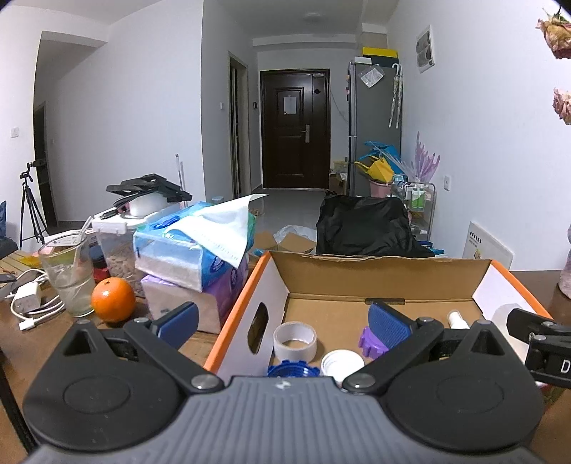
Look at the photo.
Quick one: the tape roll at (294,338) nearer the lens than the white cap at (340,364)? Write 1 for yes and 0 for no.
0

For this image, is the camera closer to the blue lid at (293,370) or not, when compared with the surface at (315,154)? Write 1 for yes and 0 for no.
1

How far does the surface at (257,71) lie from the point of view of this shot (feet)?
13 ft

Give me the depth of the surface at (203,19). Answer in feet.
6 ft

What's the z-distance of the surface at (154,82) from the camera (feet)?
7 ft

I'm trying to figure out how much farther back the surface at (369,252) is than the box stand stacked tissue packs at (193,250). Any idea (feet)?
4 ft

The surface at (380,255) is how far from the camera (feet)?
4 ft

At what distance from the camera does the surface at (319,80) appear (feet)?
13 ft

